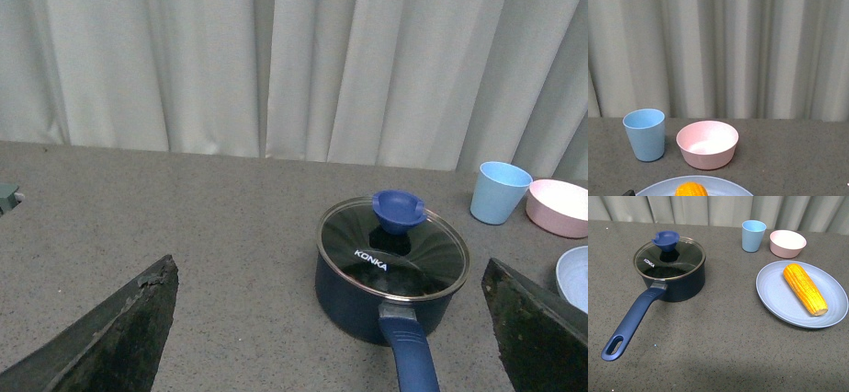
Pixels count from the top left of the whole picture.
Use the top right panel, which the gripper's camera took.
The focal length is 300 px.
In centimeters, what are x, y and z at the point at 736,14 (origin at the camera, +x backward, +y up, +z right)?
(-65.6, 17.6, 3.8)

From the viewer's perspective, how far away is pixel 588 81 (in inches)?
28.67

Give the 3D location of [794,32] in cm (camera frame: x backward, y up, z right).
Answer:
(-65.3, 13.8, 16.4)

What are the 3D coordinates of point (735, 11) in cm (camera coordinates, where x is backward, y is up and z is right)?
(-65.6, 18.1, 3.6)

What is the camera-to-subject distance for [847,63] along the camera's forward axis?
0.666 meters

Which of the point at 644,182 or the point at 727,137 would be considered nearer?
the point at 644,182

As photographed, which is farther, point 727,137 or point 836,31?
point 836,31

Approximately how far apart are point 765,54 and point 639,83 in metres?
0.295

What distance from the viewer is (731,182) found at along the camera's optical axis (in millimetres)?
518

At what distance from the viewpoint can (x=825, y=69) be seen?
0.699 meters

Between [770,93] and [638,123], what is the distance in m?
0.321

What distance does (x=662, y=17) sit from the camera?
67.2 centimetres

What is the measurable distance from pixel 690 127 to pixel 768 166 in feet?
0.576

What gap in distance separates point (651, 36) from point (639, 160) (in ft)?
0.876

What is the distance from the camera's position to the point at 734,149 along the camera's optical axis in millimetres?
556

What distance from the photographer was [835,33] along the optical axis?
0.660 m

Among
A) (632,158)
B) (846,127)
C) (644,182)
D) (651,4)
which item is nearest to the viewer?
(644,182)

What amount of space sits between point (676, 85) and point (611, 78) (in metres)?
0.150

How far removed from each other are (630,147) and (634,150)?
0.059 metres

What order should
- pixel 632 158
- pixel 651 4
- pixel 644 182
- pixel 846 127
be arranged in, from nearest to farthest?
pixel 644 182 < pixel 632 158 < pixel 651 4 < pixel 846 127

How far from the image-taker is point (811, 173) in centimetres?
53.3

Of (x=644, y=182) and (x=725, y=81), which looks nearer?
(x=644, y=182)

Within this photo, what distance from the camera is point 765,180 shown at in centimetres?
51.9
